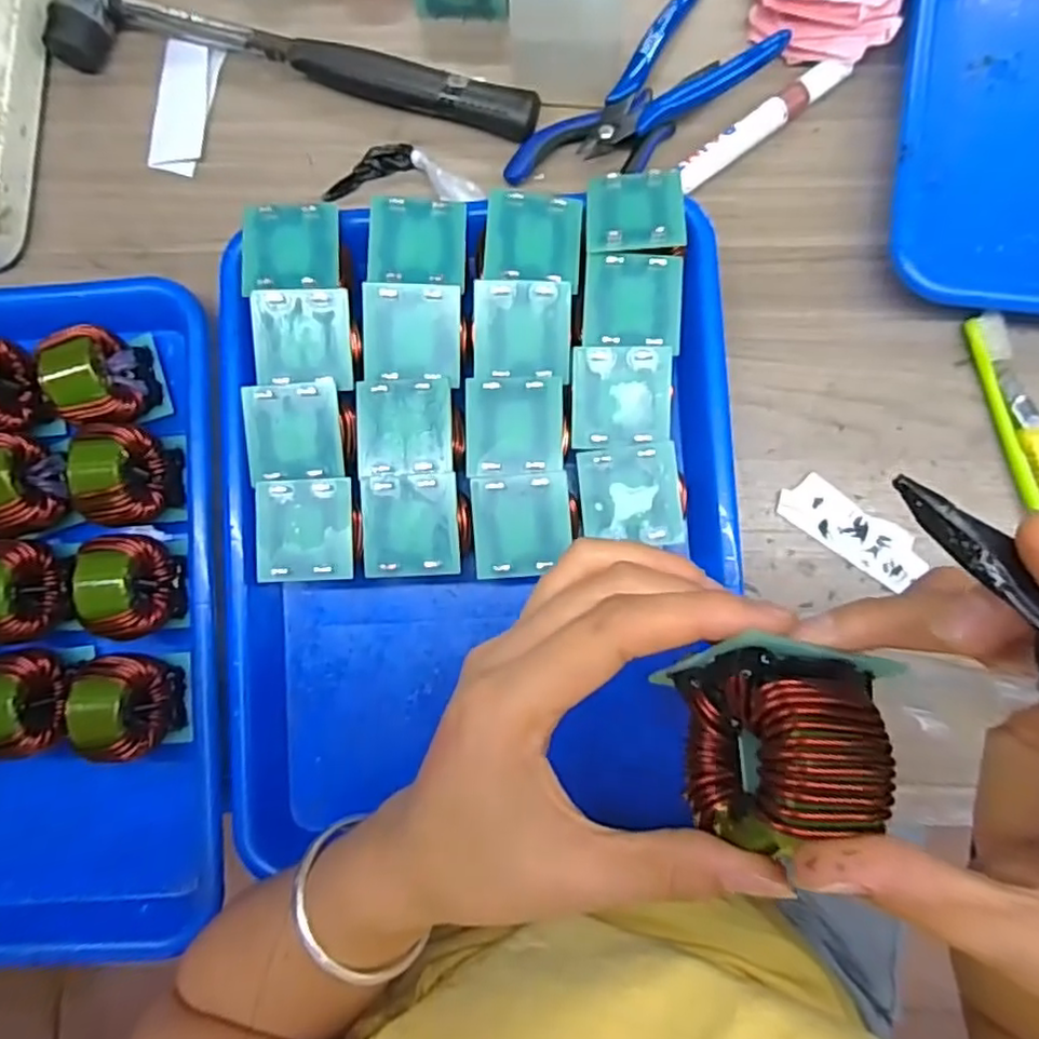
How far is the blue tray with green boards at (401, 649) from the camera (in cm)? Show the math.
Endpoints: (685, 204), (685, 822)
Actual span ≈ 30.0 cm
Apparent span = 822 - 204 = 618 px
Focal length ≈ 700 px
Distance from the camera = focal length * actual span / apparent span = 700 * 30.0 / 618 = 34.0 cm
